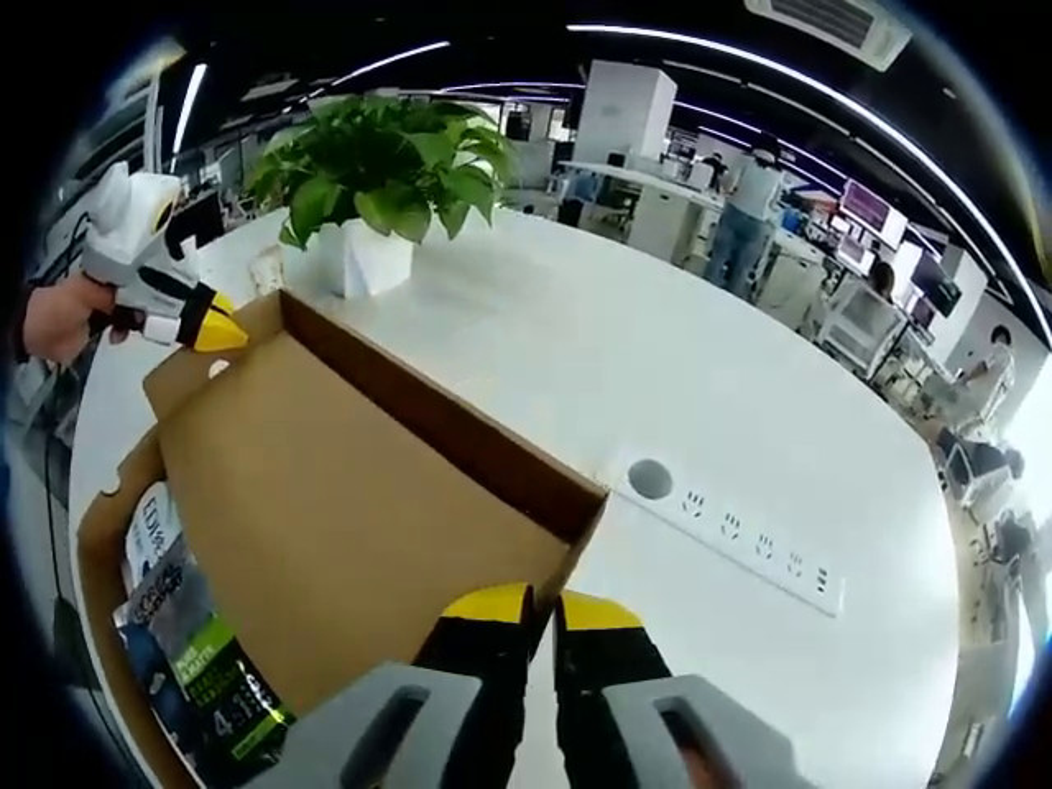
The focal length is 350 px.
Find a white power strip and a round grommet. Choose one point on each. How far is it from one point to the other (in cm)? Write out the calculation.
White power strip: pixel (750, 551), depth ≈ 25.0 cm
Round grommet: pixel (651, 480), depth ≈ 29.0 cm
Gap across the image ≈ 10.7 cm
Depth gap = 29.0 − 25.0 = 4.0 cm
Straight-line distance = √(gap across the image² + depth gap²) = √(10.7² + 4.0²) = 11.4 cm
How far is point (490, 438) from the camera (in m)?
0.155
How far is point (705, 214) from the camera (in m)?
2.440
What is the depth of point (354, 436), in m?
0.179
